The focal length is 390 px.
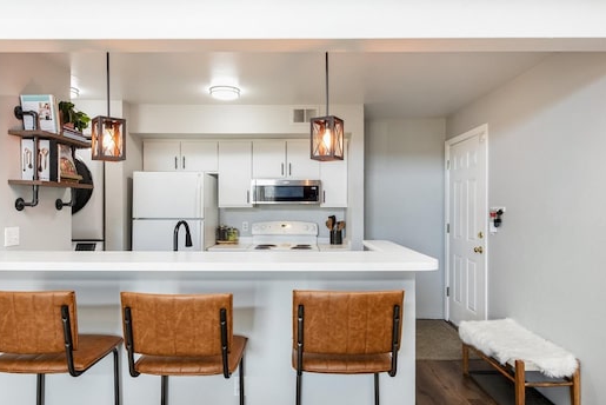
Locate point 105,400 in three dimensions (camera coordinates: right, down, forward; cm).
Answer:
(-108, 108, 205)

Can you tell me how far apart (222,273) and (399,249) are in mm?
1090

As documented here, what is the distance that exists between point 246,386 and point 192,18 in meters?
1.87

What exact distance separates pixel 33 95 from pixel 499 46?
8.31 feet

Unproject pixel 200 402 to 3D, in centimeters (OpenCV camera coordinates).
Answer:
(-55, 108, 206)

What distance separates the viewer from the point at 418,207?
4.62m

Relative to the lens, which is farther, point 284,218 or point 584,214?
point 284,218

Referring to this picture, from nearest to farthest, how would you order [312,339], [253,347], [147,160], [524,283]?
[312,339] → [253,347] → [524,283] → [147,160]

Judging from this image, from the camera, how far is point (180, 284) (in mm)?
2042

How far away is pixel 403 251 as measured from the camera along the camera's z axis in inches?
90.0

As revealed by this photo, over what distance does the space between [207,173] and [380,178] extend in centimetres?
199

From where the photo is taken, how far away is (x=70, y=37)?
1755 millimetres

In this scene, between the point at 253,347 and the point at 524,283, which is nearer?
the point at 253,347

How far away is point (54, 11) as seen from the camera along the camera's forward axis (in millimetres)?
1755

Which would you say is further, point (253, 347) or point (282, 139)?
point (282, 139)

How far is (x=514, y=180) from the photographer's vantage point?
3.12 m

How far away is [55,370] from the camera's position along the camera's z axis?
1631 mm

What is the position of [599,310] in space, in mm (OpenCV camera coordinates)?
(1668, 609, 2239)

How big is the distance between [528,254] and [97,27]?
308 cm

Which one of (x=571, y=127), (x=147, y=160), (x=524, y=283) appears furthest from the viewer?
(x=147, y=160)

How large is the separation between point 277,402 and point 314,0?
203 centimetres

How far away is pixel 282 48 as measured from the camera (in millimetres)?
1921

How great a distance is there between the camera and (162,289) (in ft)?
6.70
